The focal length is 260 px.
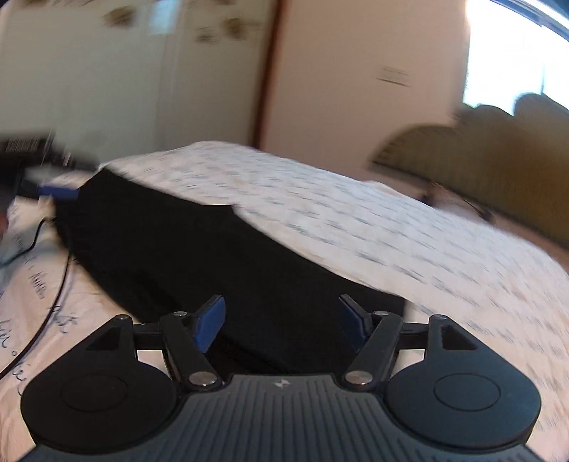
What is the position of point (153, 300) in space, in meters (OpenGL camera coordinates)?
(-0.116, -0.054, -0.213)

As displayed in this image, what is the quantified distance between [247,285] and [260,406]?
0.675 ft

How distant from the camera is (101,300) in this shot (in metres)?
0.212

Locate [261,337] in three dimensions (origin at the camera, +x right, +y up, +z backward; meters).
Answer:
(-0.018, -0.079, -0.203)

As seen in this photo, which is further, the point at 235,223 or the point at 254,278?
the point at 235,223

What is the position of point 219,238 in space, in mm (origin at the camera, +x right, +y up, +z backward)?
(-77, 1, -313)

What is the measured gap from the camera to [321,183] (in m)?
0.635

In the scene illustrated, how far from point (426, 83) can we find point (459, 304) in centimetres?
137.5

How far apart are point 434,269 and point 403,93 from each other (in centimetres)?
127.9

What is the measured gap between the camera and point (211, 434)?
3.9 centimetres

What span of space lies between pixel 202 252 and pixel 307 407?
25.6 centimetres

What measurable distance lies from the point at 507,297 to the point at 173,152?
0.840 metres

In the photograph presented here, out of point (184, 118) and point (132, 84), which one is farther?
point (184, 118)

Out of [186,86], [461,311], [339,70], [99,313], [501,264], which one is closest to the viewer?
[99,313]

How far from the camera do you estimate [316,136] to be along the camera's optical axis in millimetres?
1538

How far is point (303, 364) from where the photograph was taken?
17.8cm

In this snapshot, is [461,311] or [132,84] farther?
[132,84]

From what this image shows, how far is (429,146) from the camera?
1.210 meters

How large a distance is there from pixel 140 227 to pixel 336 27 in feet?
5.380

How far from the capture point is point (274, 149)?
1.701 metres

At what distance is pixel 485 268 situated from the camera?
0.390 m

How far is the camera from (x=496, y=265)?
0.410 meters

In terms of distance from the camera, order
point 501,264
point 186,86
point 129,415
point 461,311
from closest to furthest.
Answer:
point 129,415, point 461,311, point 501,264, point 186,86
